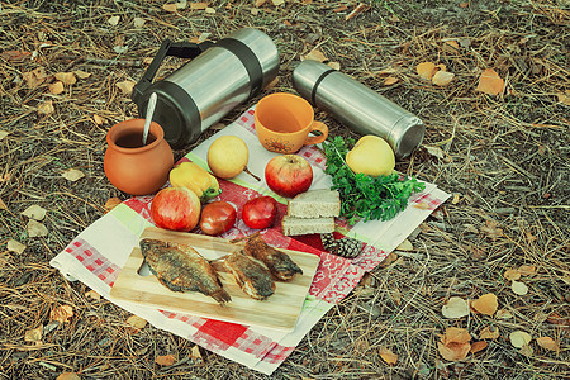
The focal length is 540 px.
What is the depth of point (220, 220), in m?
2.11
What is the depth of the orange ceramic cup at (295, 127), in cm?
251.4
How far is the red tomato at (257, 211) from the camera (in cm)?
214.3
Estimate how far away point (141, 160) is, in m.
2.18
